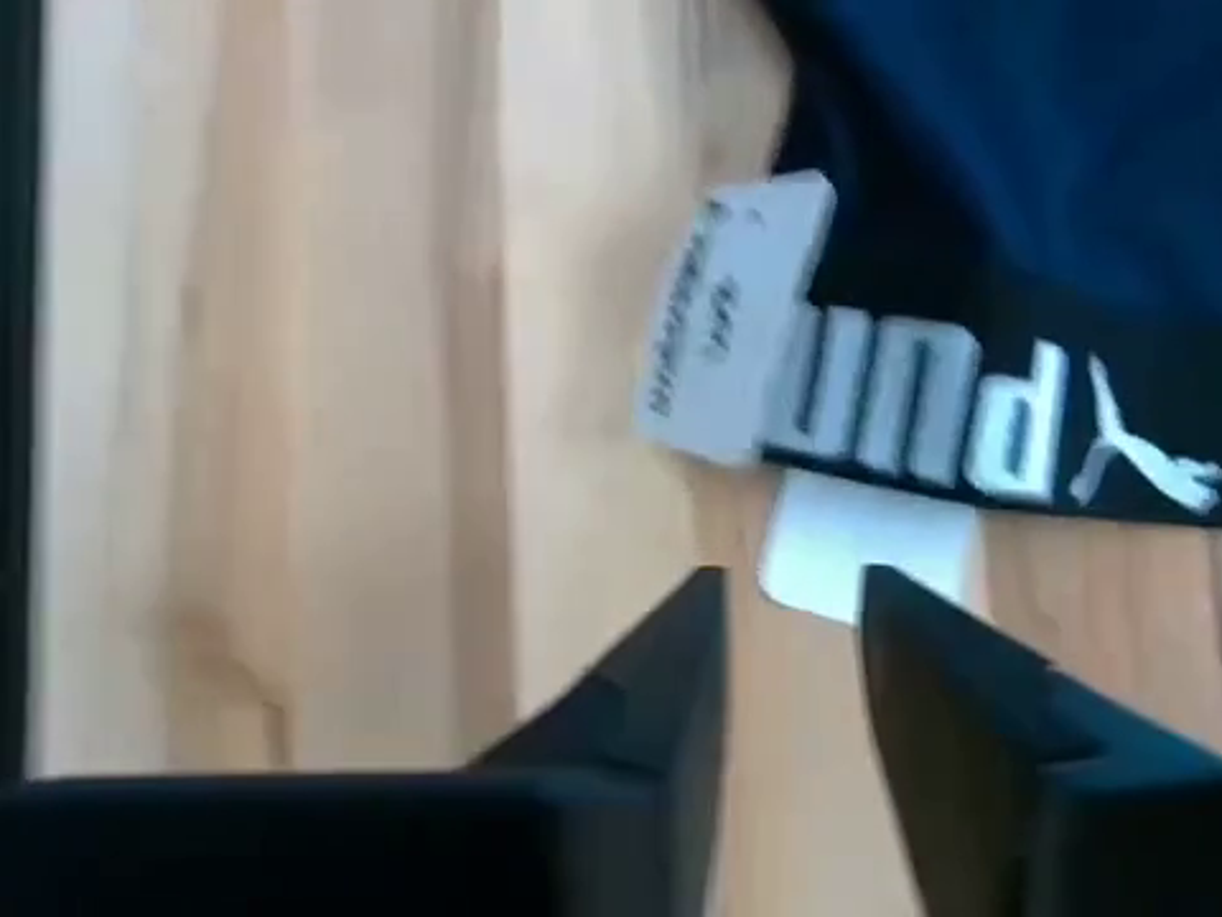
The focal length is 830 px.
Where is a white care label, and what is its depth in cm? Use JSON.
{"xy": [711, 317], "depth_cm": 15.6}
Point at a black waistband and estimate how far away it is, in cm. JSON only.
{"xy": [1118, 444], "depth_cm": 15.1}
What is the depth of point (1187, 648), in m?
0.149
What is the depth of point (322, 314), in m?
0.162
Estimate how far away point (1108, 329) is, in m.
0.153
